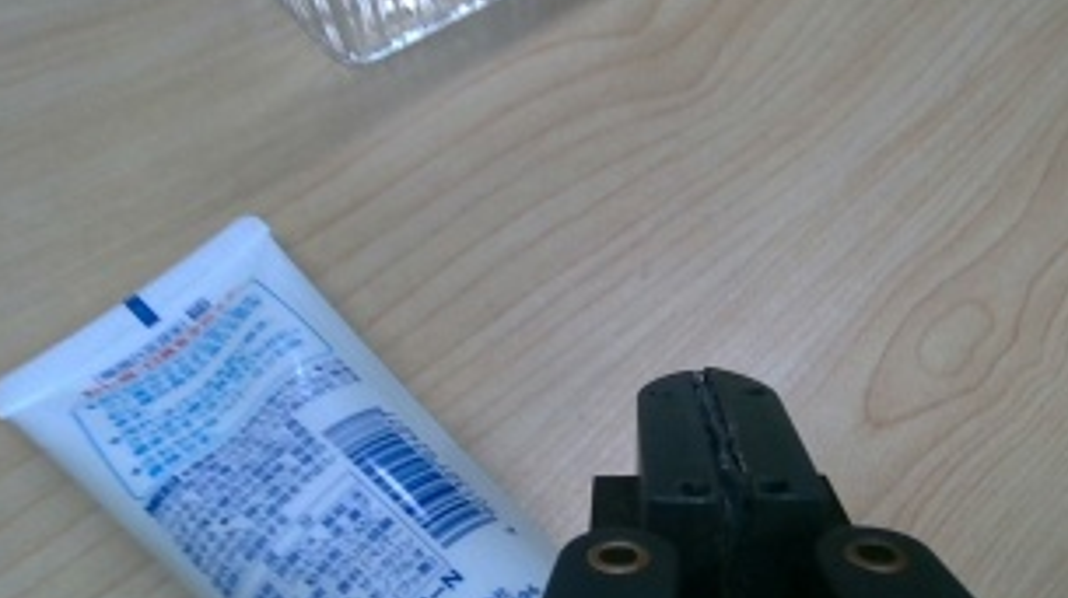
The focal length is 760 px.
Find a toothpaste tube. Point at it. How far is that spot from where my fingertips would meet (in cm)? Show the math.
Where the fingertips would meet: pixel (685, 442), depth ≈ 11.4 cm
Toothpaste tube: pixel (218, 410), depth ≈ 13.5 cm
Ahead = object depth − fingertip depth = 13.5 − 11.4 = 2.1 cm
Right of the fingertips ≈ -8.1 cm
Down from the fingertips ≈ -0.4 cm
Straight-line distance = √(ahead² + right² + down²) = √(2.1² + (-8.1)² + (-0.4)²) = 8.4 cm
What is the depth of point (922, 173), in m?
0.195
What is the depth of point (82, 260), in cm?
16.8
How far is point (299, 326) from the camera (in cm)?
14.7
